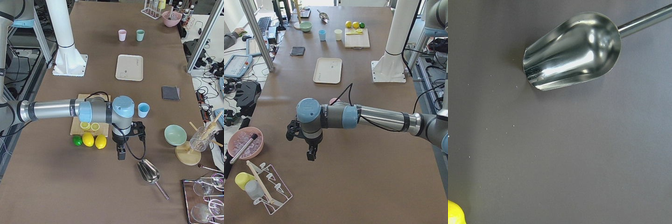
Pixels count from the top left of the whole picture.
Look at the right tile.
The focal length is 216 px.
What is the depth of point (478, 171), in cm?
34.6
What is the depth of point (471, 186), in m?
0.346
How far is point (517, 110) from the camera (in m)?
0.349
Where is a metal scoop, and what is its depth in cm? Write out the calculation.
Pixel: (571, 51)
Endpoints: (586, 13), (614, 64)
Size in the image = √((614 - 586)² + (64 - 13)²) = 58 px
Actual size ≈ 8.7 cm
Depth = focal length · actual size / size in the image = 216 · 8.7 / 58 = 32.4 cm
